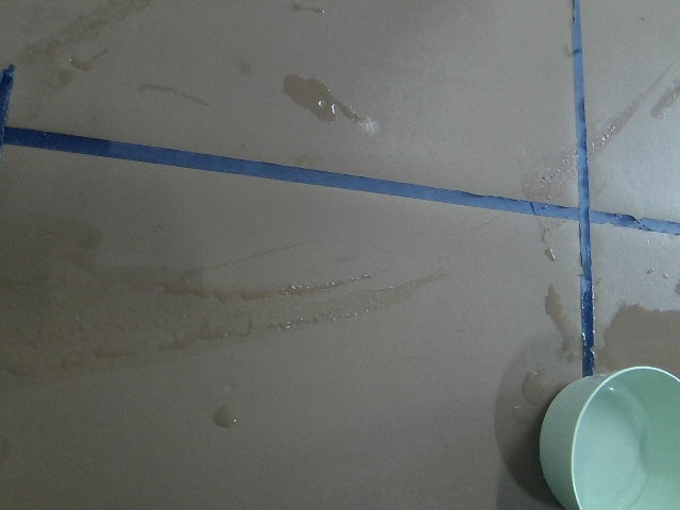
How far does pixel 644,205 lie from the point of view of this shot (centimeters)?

Approximately 40.1 cm.

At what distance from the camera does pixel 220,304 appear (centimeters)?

Approximately 29.2 cm.

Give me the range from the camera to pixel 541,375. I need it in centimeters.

I'd say 35.2 cm.

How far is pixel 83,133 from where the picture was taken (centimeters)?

It's 28.1 cm away.

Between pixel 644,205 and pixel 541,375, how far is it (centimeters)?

About 17.1 cm.

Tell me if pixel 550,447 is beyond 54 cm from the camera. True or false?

False.

